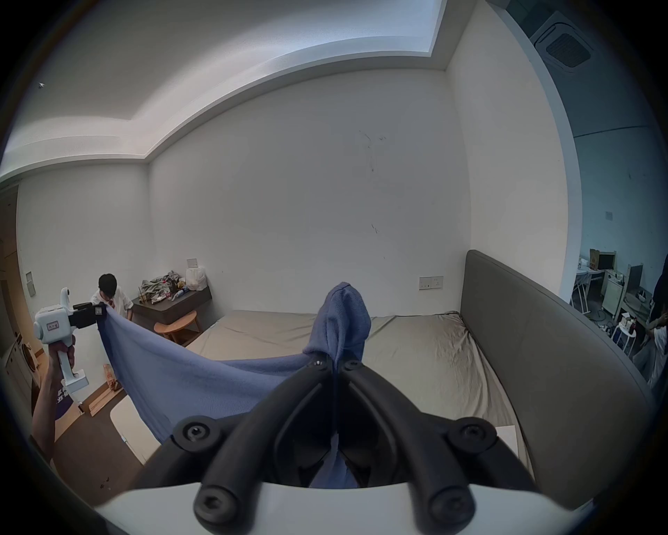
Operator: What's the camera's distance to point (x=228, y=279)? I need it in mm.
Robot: I'd estimate 1658mm.
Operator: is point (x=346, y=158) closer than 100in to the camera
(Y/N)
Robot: Y
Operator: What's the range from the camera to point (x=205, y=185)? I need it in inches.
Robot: It's roughly 57.2in from the lens.
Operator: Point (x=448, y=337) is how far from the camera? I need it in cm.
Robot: The depth is 106.5cm.
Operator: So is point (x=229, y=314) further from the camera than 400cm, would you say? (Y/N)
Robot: N
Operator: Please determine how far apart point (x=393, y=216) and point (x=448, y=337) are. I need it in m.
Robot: Best guess: 0.861m.
